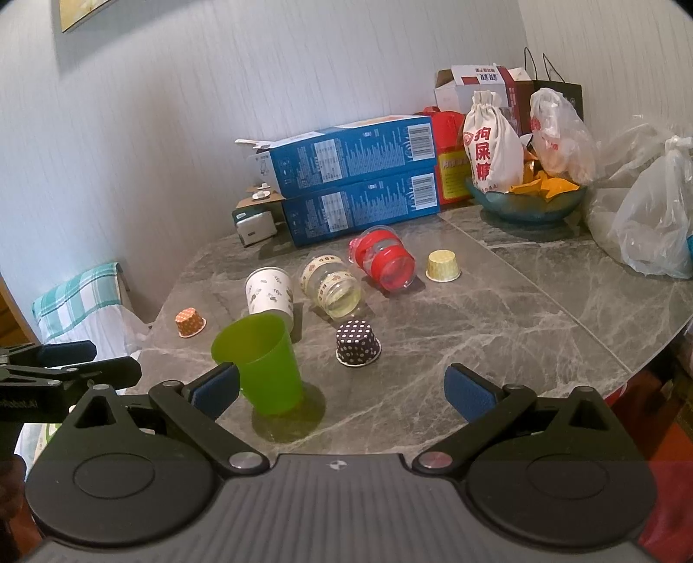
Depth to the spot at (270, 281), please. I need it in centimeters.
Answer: 40
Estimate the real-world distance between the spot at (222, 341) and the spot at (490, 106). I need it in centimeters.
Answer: 55
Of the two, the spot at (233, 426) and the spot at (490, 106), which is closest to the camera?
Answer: spot at (233, 426)
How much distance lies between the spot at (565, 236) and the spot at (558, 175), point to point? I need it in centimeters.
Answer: 10
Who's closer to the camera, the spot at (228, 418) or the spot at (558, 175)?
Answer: spot at (228, 418)
